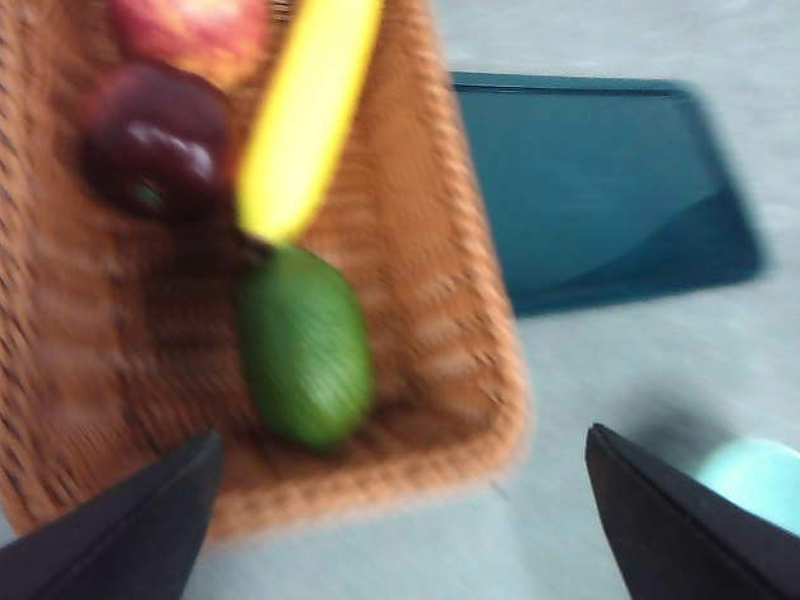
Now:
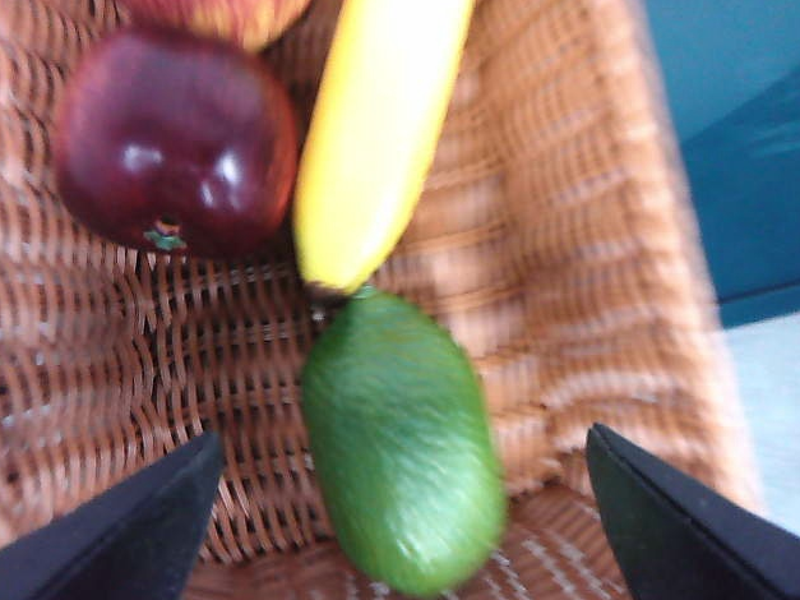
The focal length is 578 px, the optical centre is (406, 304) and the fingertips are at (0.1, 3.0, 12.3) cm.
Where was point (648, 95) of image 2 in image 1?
[460, 150]
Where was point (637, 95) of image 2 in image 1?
[453, 147]
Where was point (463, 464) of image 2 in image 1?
[347, 353]
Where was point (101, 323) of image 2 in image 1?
[84, 258]
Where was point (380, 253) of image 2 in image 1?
[296, 223]
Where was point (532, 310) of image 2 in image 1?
[394, 287]
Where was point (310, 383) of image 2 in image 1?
[243, 299]
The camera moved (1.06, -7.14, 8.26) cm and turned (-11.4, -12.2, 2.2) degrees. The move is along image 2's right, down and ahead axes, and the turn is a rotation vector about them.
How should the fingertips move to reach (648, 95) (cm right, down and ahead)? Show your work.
In image 1: (460, 150)
Lens distortion: small
Without the rotation = (460, 150) rotated by (11.4, 12.2, -2.2) degrees = (590, 2)
Disparity in y = 2 − 95 = -93 px
Pixels from centre = 2 − 304 = -302 px
Depth = (focal length × move down − pixels from centre × move ahead) ÷ disparity = (578 × (-7.14) − (-302) × 8.26) ÷ (-93) = (-4126.92 − (-2494.52)) ÷ (-93) = -1632.4 ÷ (-93) = 17.6 cm
Right of the camera = (x − centre x) × depth ÷ focal length = (648 − 406) × 17.6 ÷ 578 = 7.4 cm
Down from the camera = (y − centre y) × depth ÷ focal length = (95 − 304) × 17.6 ÷ 578 = -6.4 cm
From the fingertips = (right, down, depth) − fingertips = (7.4, -6.4, 17.6) − (0.1, 3.0, 12.3) = (7.3, -9.4, 5.3) cm
Between the fingers? no
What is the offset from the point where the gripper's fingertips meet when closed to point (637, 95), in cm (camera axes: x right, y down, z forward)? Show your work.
In image 1: (453, 147)
Lens distortion: small
Without the rotation = (453, 147) rotated by (11.4, 12.2, -2.2) degrees = (581, 0)
Disparity in y = 0 − 95 = -95 px
Pixels from centre = 0 − 304 = -304 px
Depth = (focal length × move down − pixels from centre × move ahead) ÷ disparity = (578 × (-7.14) − (-304) × 8.26) ÷ (-95) = (-4126.92 − (-2511.04)) ÷ (-95) = -1615.88 ÷ (-95) = 17.0 cm
Right of the camera = (x − centre x) × depth ÷ focal length = (637 − 406) × 17.0 ÷ 578 = 6.8 cm
Down from the camera = (y − centre y) × depth ÷ focal length = (95 − 304) × 17.0 ÷ 578 = -6.1 cm
From the fingertips = (right, down, depth) − fingertips = (6.8, -6.1, 17.0) − (0.1, 3.0, 12.3) = (6.7, -9.1, 4.7) cm
Between the fingers? no
